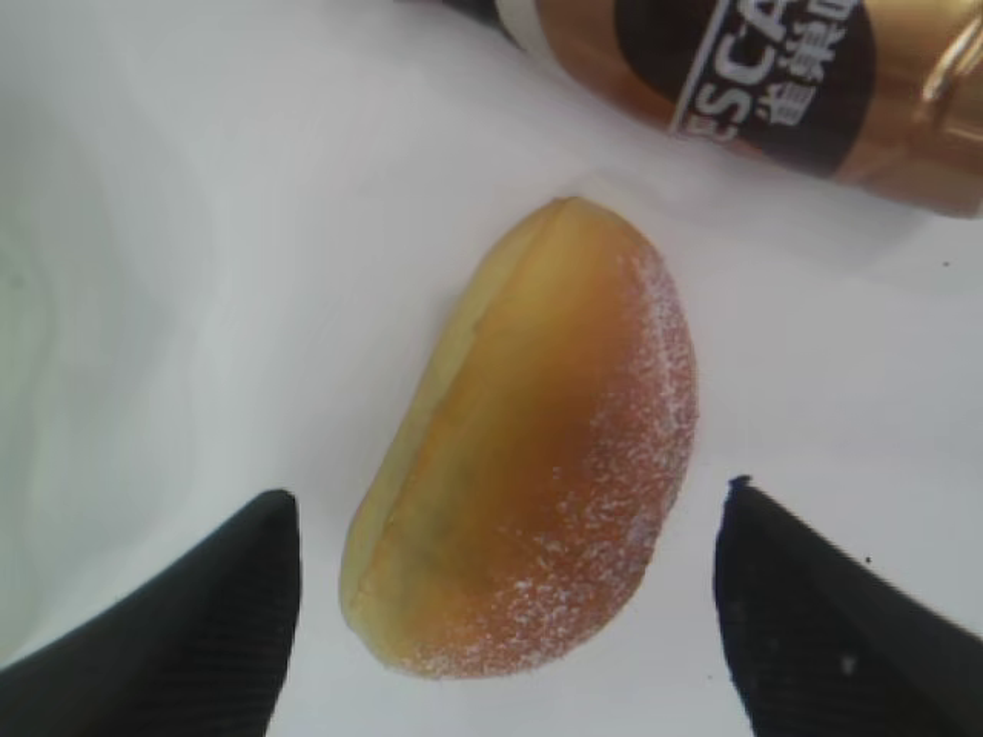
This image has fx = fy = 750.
Along the gripper's own axes, the coffee @ x=768, y=79 is offset from the fingertips by 4.5 cm right, 6.8 cm up and 3.7 cm forward.
Laterally, the bread @ x=530, y=462 lies away from the gripper tips by 0.5 cm right.
Looking through the wrist camera, the vertical separation between the gripper's forward line and the bread @ x=530, y=462 is 0.2 cm up.
Projected onto the approach axis, the distance from the fingertips to the bread @ x=530, y=462 comes to 2.2 cm.
